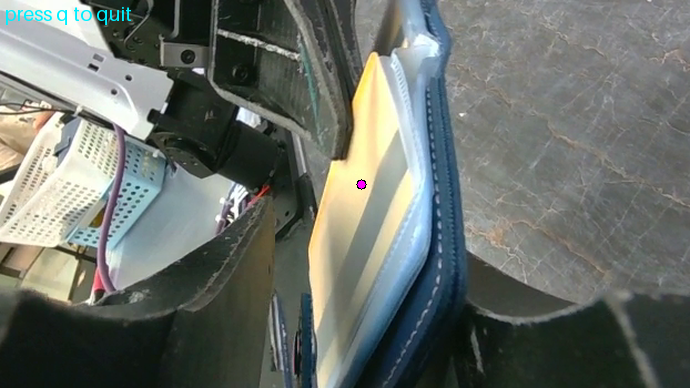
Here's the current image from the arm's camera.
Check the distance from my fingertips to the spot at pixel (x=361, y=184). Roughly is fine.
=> 3 centimetres
